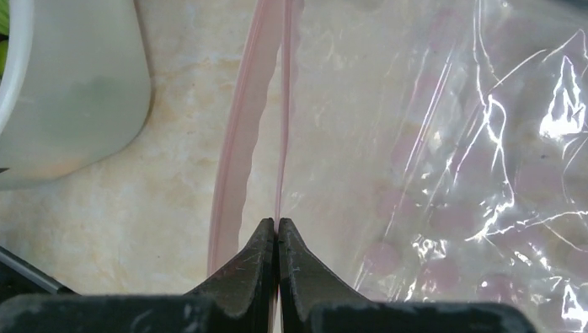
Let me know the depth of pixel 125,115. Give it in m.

0.322

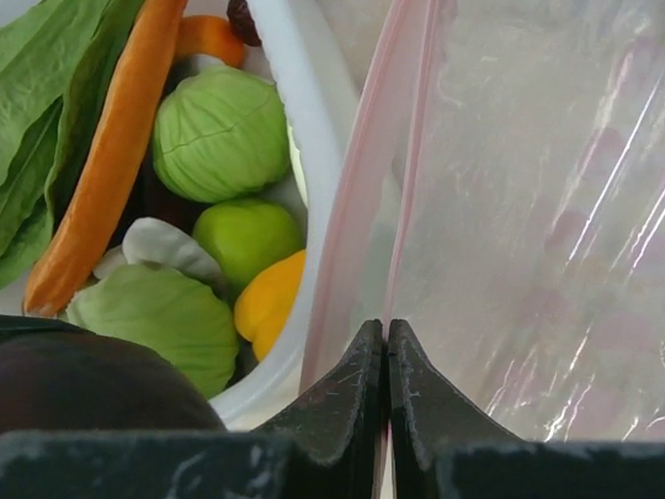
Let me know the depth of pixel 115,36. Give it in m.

0.364

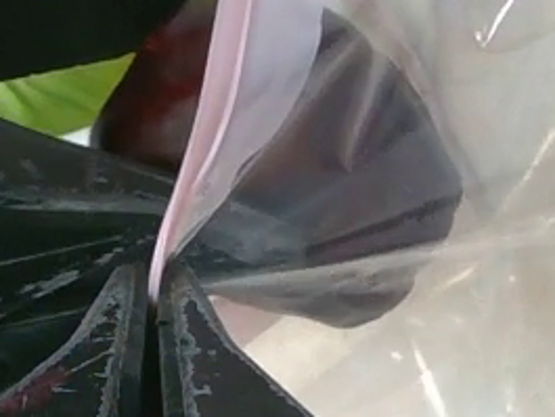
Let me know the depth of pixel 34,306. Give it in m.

0.167

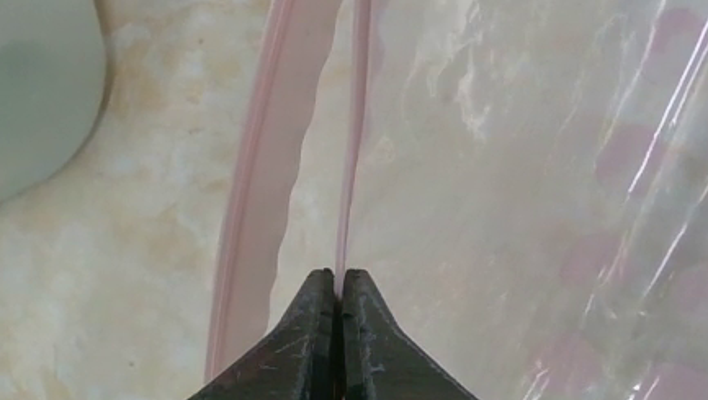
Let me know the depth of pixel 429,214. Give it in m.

0.308

